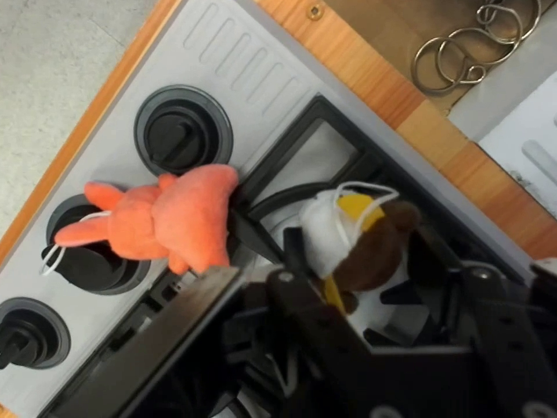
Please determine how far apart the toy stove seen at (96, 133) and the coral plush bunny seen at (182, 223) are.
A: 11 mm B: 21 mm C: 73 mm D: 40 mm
C
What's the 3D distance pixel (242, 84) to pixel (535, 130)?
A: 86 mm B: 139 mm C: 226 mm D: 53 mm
B
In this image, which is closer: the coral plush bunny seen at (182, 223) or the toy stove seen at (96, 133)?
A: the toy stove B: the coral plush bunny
B
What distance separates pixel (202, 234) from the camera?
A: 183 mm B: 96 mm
A
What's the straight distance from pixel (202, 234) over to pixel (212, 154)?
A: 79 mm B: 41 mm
B
